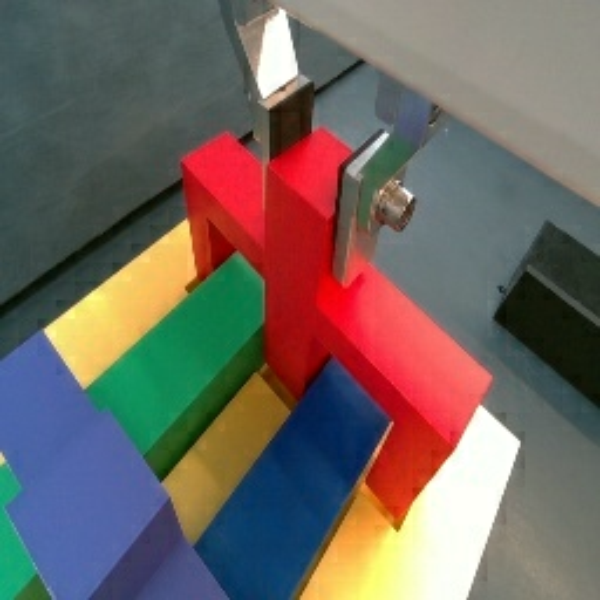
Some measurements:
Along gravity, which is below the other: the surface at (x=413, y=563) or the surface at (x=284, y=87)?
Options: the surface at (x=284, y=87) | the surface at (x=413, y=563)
the surface at (x=413, y=563)
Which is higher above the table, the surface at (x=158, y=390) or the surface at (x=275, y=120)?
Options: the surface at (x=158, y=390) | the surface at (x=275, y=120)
the surface at (x=275, y=120)
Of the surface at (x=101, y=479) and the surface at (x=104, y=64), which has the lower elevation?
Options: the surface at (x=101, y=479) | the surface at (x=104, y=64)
the surface at (x=104, y=64)
